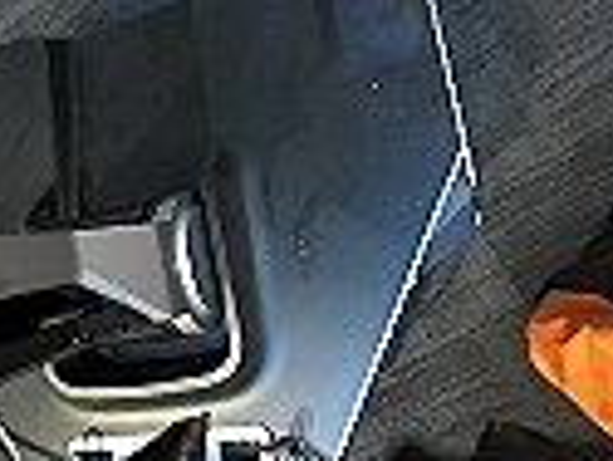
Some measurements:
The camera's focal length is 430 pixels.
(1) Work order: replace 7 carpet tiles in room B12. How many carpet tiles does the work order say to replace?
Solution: The work order says to replace 7 carpet tiles.
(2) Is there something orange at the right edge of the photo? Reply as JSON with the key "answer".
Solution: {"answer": "yes"}
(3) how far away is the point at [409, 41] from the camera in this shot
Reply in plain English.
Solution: I'd say 40.4 centimetres.
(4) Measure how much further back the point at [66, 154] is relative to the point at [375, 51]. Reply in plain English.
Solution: Depth difference is 7.2 centimetres.
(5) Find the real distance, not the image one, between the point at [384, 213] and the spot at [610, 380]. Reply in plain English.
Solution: Estimated: 25.5 centimetres.
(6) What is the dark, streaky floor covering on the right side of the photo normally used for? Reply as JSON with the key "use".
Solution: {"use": "covering a floor"}
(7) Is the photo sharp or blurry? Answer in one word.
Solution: Blurry
